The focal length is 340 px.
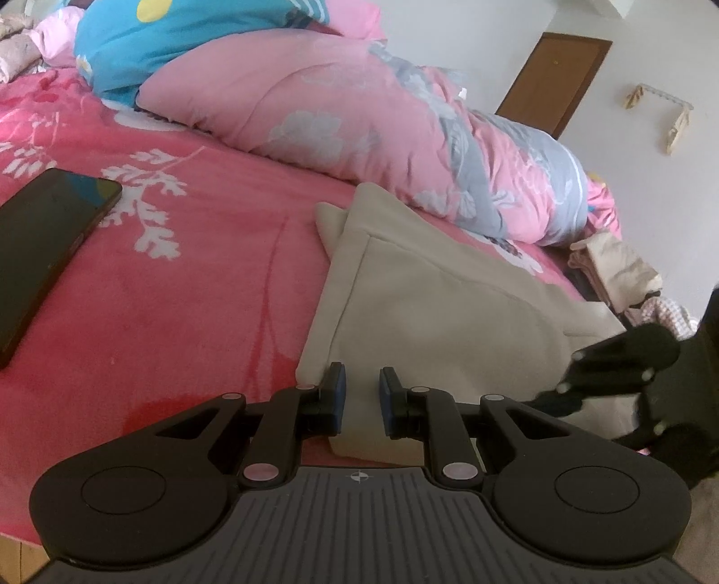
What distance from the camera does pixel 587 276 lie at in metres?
0.690

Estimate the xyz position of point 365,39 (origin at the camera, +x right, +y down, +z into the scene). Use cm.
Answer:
(0.9, -51.7, 53.0)

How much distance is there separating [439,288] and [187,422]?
0.172m

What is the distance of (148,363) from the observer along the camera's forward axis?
116 mm

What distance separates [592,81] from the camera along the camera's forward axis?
5.227 feet

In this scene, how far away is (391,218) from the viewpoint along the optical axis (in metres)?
0.259

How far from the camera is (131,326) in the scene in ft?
0.403

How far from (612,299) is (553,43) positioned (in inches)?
106.95

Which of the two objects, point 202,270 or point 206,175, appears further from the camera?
point 206,175

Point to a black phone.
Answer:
(50, 243)

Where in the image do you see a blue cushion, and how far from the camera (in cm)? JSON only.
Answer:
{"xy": [179, 45], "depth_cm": 28.1}

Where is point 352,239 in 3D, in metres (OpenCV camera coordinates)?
(-0.005, -0.040, 0.228)

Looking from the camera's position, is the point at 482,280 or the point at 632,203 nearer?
the point at 482,280

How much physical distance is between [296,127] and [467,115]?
1.490 ft

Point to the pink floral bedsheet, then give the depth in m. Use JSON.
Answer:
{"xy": [188, 288], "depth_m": 0.157}

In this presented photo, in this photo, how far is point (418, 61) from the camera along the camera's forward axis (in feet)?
7.108

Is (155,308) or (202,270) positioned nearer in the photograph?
(155,308)

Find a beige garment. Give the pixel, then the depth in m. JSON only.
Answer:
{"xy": [431, 315], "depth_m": 0.195}

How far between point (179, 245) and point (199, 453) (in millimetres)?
147

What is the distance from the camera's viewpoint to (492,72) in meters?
2.275

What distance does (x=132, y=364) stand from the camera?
4.40 inches
